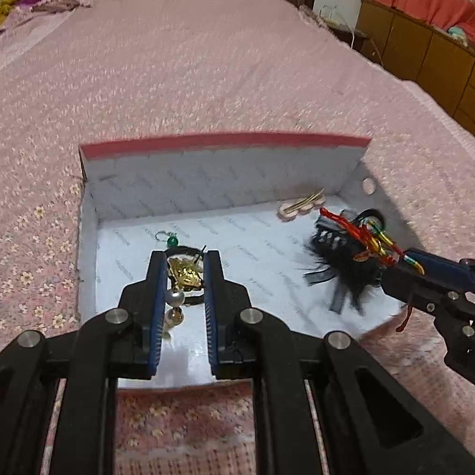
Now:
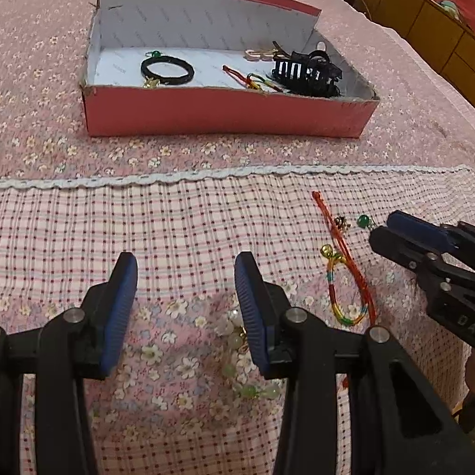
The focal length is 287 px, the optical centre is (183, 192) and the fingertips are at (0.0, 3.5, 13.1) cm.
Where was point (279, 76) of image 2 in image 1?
[319, 244]
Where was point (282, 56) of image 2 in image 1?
[326, 223]
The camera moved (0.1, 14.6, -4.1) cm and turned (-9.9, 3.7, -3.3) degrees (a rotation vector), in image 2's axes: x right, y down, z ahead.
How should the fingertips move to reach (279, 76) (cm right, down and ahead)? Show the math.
Match in image 1: (319, 244)
Lens distortion: too large to triangulate
Estimated depth ≈ 28.8 cm
Right of the camera ≈ 10.7 cm
Down from the camera ≈ -12.9 cm
Offset = (right, down, depth) - fingertips = (10.7, -12.9, 28.8) - (0.0, 3.5, 13.1) = (10.7, -16.4, 15.7) cm
Would the fingertips close on that exact spot? no
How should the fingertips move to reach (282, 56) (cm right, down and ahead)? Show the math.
Match in image 1: (326, 223)
Lens distortion: too large to triangulate
Estimated depth ≈ 28.4 cm
Right of the camera ≈ 11.2 cm
Down from the camera ≈ -15.4 cm
Offset = (right, down, depth) - fingertips = (11.2, -15.4, 28.4) - (0.0, 3.5, 13.1) = (11.2, -18.9, 15.3) cm
Would the fingertips close on that exact spot? no
